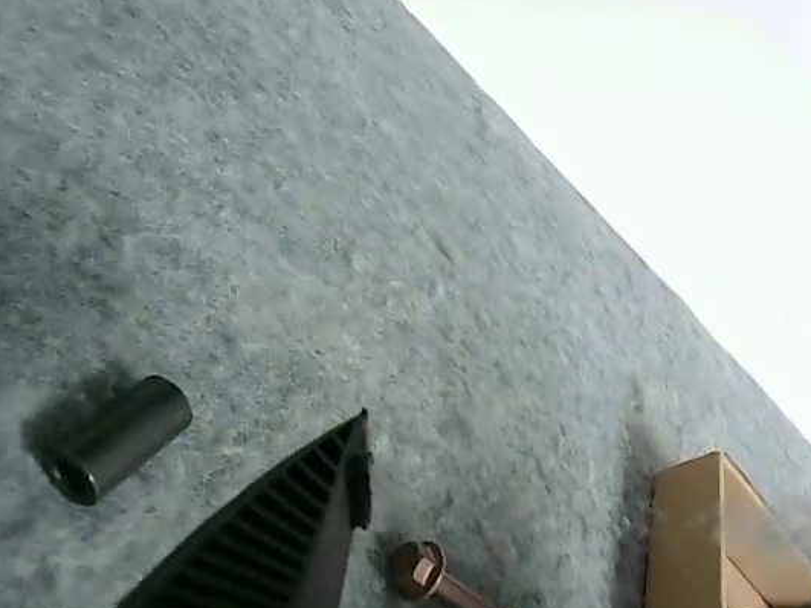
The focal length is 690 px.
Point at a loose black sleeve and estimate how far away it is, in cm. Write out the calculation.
Pixel: (113, 436)
Endpoints: (97, 407), (138, 468)
Size in the image = sqrt((138 - 97)^2 + (468 - 407)^2) = 73 px
Real size: about 1.8 cm
Depth = focal length * real size / size in the image = 690 * 1.8 / 73 = 17.0 cm
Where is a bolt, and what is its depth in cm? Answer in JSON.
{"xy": [457, 588], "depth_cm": 23.1}
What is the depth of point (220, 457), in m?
0.20
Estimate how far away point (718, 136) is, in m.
0.44
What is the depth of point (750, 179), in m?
0.46
